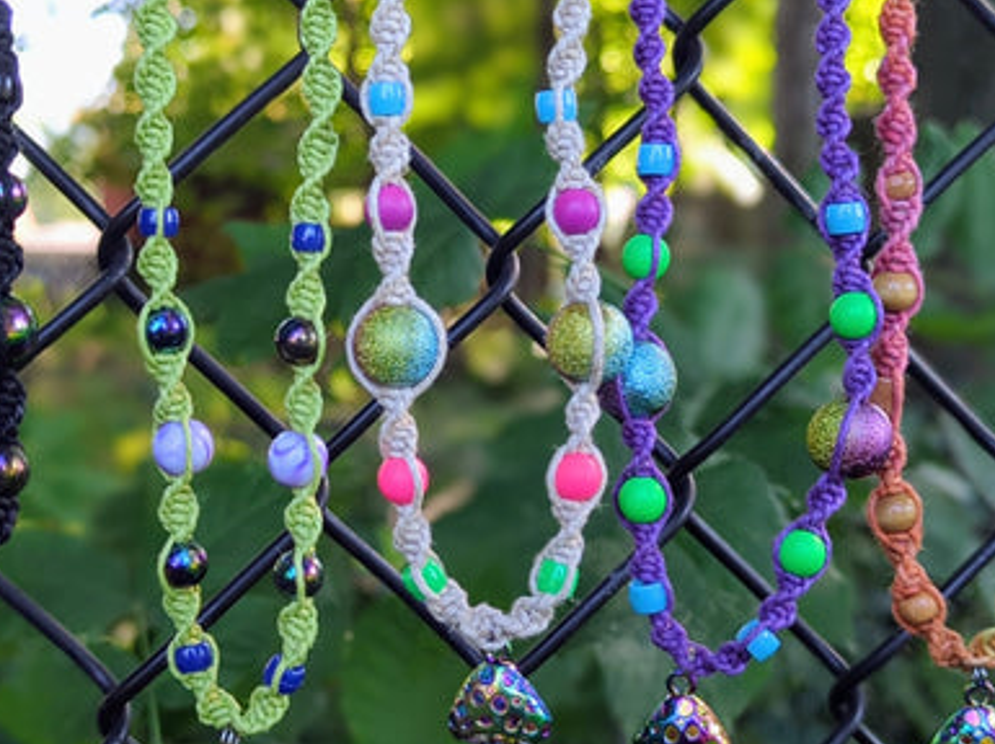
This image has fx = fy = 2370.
Of the two, pixel column 781, row 443 and the green speckled bead at column 396, row 347, the one nearest the camera is the green speckled bead at column 396, row 347.
The distance between the lens and pixel column 388, row 378 is 413 millimetres.
The picture puts pixel column 585, row 342 at a depth of 418 millimetres.
The distance between the lens and pixel column 642, row 383 is 427 millimetres.
The actual distance between the green speckled bead at column 396, row 347 and pixel column 585, row 342 is close to 34 millimetres.
A straight line from pixel column 388, row 378 to pixel column 642, row 383 would be 47 millimetres long.
